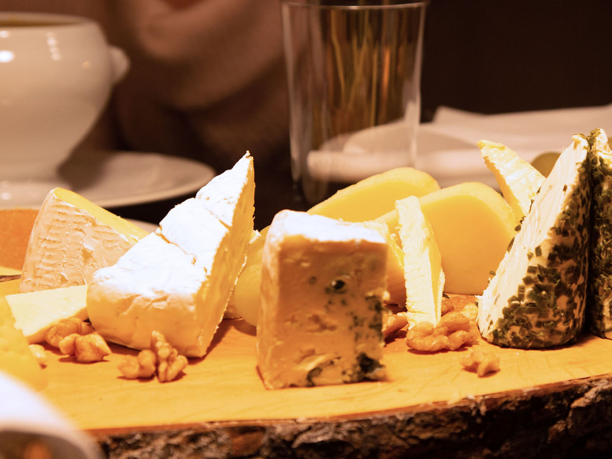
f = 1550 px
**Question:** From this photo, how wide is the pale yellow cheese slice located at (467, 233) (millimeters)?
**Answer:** 47 mm

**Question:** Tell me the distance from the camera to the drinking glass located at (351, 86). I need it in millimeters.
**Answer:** 799 mm

